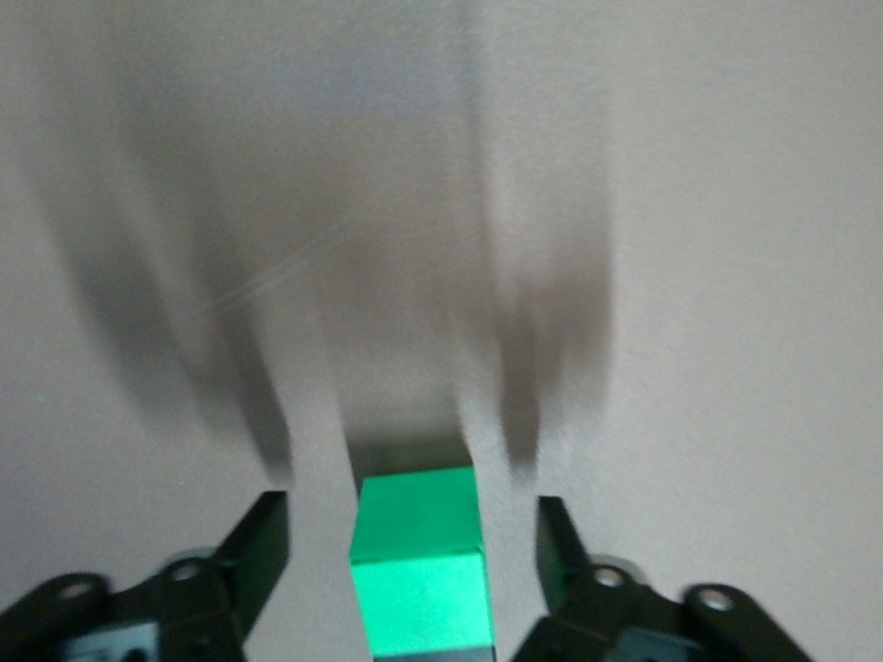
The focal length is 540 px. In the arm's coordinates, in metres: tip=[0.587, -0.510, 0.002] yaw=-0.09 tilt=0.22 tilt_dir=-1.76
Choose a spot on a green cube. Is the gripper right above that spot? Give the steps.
Green cube: at (418, 568)
Going straight down, the gripper lands at: (412, 539)
Gap right in the image: about 0.005 m
Gap up in the image: about 0.020 m (as if seen from straight overhead; perspective puts the point's pixel below the landing spot)
Image right, in the arm's axes = (cos(yaw), sin(yaw)) = (cos(-0.09), sin(-0.09)) = (0.996, -0.090)
Image up, in the arm's axes = (-sin(yaw), cos(yaw)) = (0.090, 0.996)
Move = gap right * image right + gap up * image up = 0.005 * (0.996, -0.090) + 0.020 * (0.090, 0.996) = (0.007, 0.019) m
New position = tip + move = (0.587, -0.510) + (0.007, 0.019) = (0.594, -0.491) m
Distance to move = sqrt(0.007^2 + 0.019^2) = 0.02025 m
Lined up (within 0.02 m)? 0.02025 >= 0.02, so no
